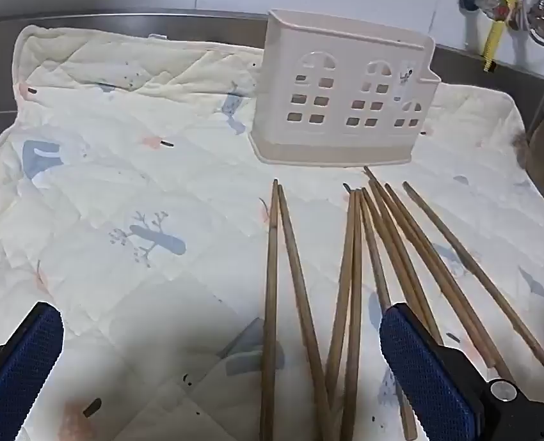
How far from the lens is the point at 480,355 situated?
10.36 inches

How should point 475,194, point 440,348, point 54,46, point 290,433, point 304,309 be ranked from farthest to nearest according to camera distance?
point 475,194, point 54,46, point 304,309, point 290,433, point 440,348

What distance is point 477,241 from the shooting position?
36.2 centimetres

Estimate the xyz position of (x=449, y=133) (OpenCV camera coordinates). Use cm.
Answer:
(26.5, -12.2, 53.0)

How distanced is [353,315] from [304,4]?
0.37 meters

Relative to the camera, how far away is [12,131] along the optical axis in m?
0.33

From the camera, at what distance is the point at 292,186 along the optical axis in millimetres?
373

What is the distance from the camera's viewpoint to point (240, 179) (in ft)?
1.20

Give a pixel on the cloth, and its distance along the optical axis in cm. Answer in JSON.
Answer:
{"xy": [122, 192], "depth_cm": 31.9}

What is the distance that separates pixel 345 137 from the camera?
1.289 ft

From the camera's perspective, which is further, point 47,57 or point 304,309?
point 47,57

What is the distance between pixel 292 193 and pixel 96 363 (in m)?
0.23

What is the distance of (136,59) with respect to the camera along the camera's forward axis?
386mm

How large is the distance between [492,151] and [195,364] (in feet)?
1.72

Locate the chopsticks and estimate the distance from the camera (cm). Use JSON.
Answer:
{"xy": [352, 294], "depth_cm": 28.4}

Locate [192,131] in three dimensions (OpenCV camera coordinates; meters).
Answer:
(-0.084, -0.096, 0.410)

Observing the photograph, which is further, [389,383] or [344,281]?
[344,281]

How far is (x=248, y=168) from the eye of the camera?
1.252ft

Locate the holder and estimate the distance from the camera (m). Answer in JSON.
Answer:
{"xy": [346, 90], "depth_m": 0.353}

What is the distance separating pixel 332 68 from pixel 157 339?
0.874 ft
